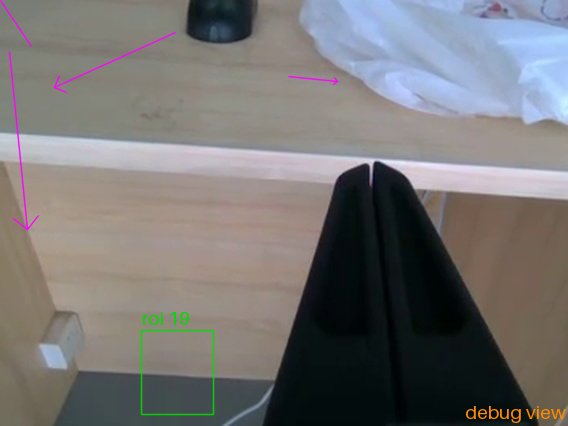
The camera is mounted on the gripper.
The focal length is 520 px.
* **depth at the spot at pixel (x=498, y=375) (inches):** 2.4
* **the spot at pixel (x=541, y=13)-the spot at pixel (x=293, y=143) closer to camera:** spot at pixel (x=293, y=143)
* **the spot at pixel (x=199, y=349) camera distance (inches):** 46.0
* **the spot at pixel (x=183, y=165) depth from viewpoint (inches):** 11.1
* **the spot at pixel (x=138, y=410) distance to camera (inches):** 46.3
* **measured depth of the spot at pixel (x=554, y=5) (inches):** 17.4
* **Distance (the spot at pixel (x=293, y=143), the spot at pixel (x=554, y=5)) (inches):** 12.7
